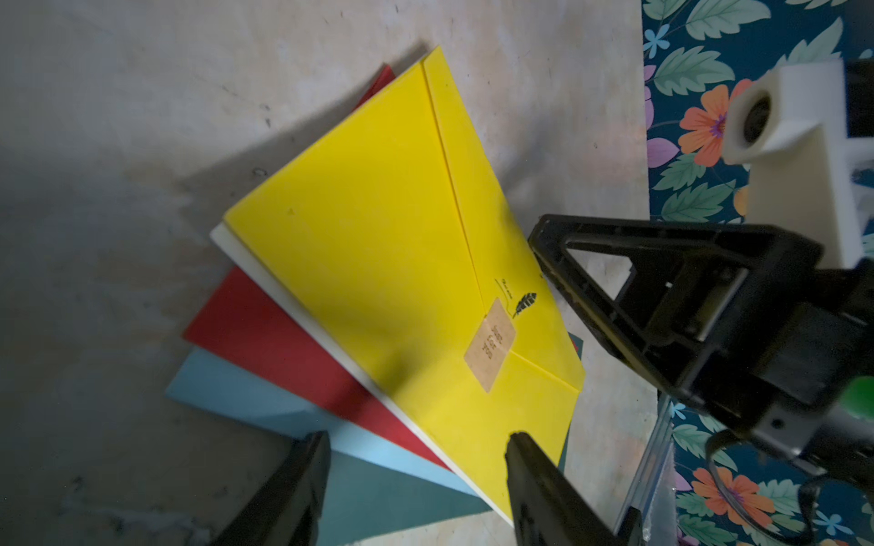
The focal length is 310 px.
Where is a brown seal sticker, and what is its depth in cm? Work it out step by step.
Position in the image: (487, 353)
Edge pixels: (475, 376), (506, 312)
Size in the image = √((506 - 475)² + (376 - 312)²) = 71 px
Physical size ≈ 3.8 cm
Depth = focal length × physical size / size in the image = 310 × 3.8 / 71 = 16.6 cm
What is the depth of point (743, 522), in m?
0.465
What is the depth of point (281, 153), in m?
0.094
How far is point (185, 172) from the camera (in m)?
0.079
